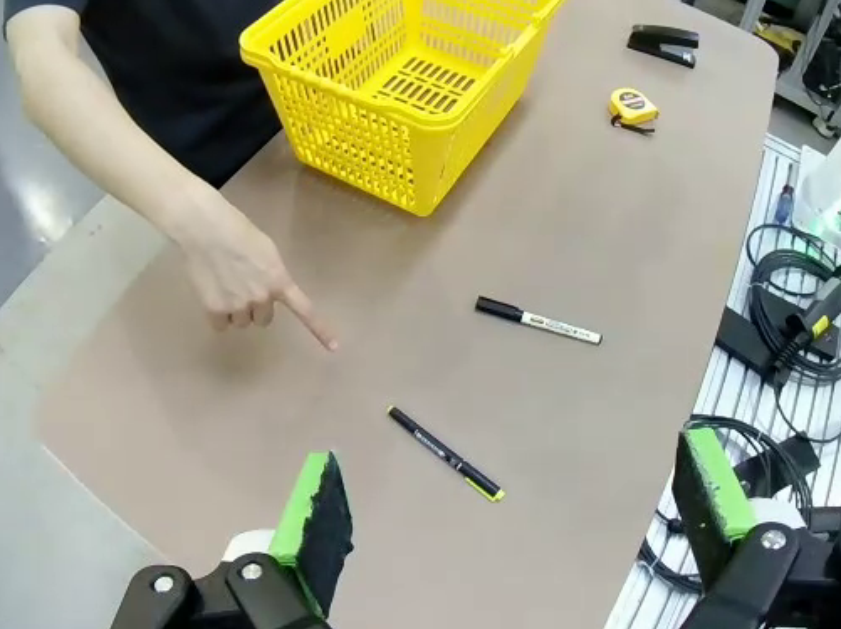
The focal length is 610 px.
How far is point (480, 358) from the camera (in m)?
0.61
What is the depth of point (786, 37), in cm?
224.9
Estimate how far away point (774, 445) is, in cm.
68.5
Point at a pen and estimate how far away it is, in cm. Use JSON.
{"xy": [444, 453], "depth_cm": 54.1}
